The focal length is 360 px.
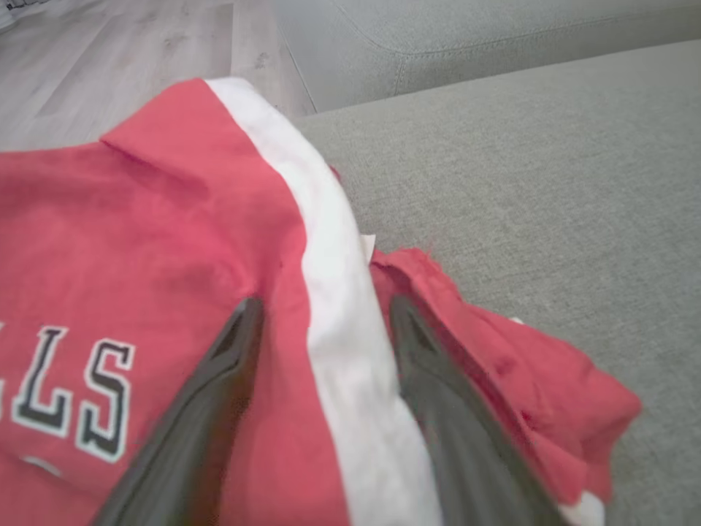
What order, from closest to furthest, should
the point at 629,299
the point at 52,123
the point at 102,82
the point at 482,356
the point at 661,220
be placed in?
the point at 482,356 < the point at 629,299 < the point at 661,220 < the point at 52,123 < the point at 102,82

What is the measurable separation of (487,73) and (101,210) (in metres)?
0.465

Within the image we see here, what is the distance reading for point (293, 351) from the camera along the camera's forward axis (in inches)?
3.31

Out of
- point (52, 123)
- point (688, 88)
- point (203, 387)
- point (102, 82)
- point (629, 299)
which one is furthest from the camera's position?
point (102, 82)

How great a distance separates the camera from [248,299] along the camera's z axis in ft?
0.310

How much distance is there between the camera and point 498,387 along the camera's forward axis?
0.086 meters

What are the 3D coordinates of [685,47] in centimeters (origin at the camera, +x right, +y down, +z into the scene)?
(25.8, -16.6, 28.4)

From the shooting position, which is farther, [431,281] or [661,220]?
[661,220]

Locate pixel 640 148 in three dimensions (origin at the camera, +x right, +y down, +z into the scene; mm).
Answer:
(152, -60, 196)

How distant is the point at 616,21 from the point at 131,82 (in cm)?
145.9

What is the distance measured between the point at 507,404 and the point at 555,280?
80 millimetres

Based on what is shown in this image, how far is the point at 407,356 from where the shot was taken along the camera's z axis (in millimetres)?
85

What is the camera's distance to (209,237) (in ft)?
0.351

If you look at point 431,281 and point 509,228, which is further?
point 509,228

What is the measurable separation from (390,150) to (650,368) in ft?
0.534

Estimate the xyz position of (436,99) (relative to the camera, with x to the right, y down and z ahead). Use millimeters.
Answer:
(61, -116, 264)

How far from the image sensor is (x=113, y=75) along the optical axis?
1.342 meters

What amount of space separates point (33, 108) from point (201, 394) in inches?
68.33

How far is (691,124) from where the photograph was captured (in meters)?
0.206

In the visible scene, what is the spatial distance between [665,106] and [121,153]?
29.2 cm

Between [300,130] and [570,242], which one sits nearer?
[570,242]

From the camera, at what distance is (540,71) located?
27.3cm

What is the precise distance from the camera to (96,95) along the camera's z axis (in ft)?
4.072
